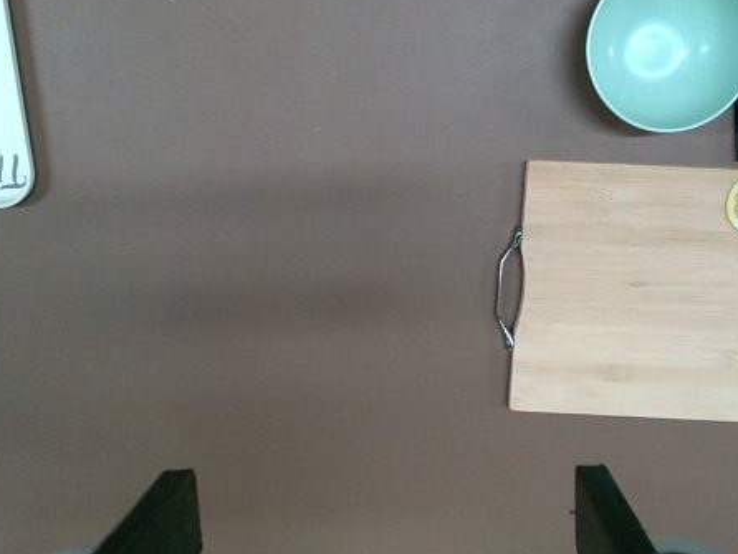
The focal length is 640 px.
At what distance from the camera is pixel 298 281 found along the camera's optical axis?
60.3 cm

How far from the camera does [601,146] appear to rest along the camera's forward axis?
53.8 centimetres

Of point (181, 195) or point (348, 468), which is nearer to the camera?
point (181, 195)

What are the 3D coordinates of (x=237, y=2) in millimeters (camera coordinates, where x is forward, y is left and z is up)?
(543, 111, 233)

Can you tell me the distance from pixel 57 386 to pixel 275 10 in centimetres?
41.9

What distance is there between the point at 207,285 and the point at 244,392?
0.111m

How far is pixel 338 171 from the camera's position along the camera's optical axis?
571 millimetres

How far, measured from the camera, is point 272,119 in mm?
566

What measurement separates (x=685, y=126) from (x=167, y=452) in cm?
56.9

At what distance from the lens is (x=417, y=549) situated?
663mm

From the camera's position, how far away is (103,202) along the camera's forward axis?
60.5 cm

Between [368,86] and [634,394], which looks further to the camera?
[634,394]

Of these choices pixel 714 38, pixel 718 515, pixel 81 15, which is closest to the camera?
pixel 714 38

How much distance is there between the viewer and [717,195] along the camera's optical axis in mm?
528

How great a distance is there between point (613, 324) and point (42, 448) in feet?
1.886

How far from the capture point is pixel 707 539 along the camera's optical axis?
2.037ft

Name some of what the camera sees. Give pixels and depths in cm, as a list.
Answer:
- mint bowl (674, 42): 50.0 cm

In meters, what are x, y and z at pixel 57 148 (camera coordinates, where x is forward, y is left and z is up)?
(0.596, 0.279, 0.117)
